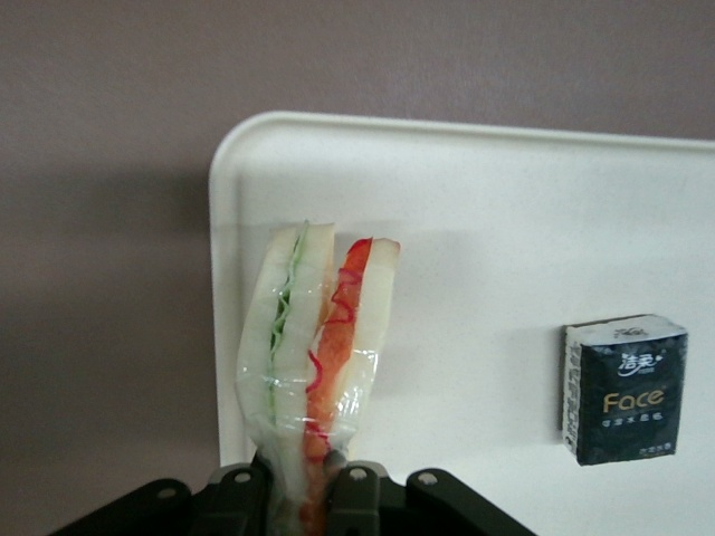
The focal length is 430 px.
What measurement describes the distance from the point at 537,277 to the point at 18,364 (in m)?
0.275

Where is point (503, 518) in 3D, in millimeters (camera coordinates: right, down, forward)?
(32, 55, 96)

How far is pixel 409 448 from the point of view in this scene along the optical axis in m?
0.249

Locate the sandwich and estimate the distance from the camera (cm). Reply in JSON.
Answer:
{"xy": [317, 334], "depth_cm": 13.8}

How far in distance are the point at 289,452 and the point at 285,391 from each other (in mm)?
17

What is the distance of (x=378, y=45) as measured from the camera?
19.3 centimetres

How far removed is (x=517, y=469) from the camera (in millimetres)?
258

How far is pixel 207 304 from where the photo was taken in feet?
0.727

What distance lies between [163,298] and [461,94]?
0.177m

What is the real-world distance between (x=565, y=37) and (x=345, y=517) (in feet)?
0.698

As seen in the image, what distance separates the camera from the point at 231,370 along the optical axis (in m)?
0.227

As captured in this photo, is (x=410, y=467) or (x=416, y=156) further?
(x=410, y=467)

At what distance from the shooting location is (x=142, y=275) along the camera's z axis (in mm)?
216

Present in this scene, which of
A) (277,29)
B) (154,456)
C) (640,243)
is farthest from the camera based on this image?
(154,456)

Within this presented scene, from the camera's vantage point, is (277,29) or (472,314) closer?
(277,29)

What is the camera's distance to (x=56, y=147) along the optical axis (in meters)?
0.199

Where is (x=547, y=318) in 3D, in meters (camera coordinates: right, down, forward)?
(0.100, 0.024, 0.231)

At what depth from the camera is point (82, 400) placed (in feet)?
0.763
